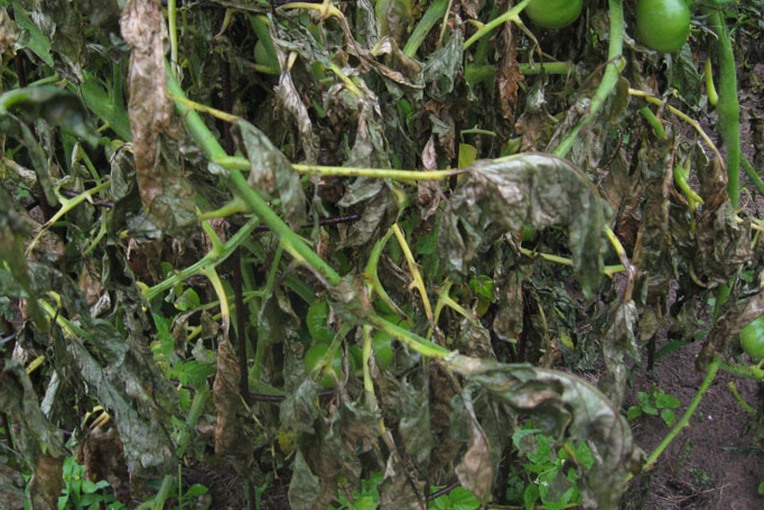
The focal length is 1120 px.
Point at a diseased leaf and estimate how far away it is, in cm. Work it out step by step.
Location: (525, 204)
Opposite edges: (449, 204), (604, 218)
Apparent size = √((604 - 449)² + (218 - 204)²) = 156 px
Actual size ≈ 9.0 cm
Depth = focal length · actual size / apparent size = 1120 · 9.0 / 156 = 64.6 cm
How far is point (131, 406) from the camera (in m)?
0.764
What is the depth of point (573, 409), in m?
0.628
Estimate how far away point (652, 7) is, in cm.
77.5
